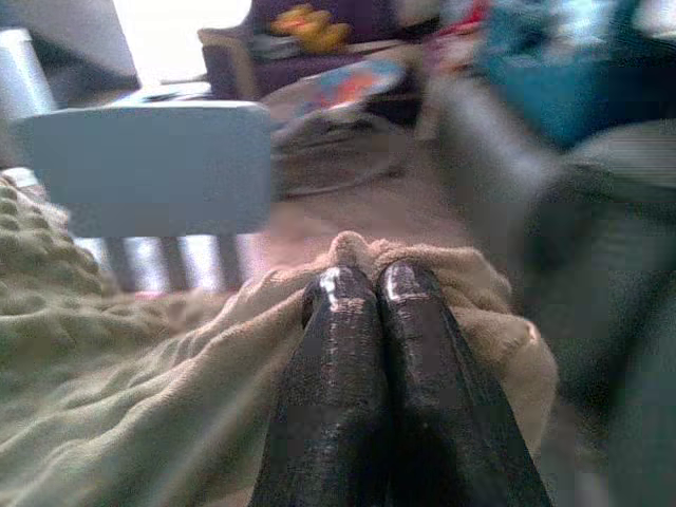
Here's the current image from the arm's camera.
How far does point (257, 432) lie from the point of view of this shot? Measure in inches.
Looks like 3.5 in.
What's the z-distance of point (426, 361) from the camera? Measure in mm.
It's about 63 mm away.
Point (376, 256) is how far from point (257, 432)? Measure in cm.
It comes to 4.8 cm.
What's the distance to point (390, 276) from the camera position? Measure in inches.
About 3.5 in.
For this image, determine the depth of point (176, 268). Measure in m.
The camera is 0.698 m from point (176, 268).
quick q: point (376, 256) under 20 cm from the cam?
Yes.
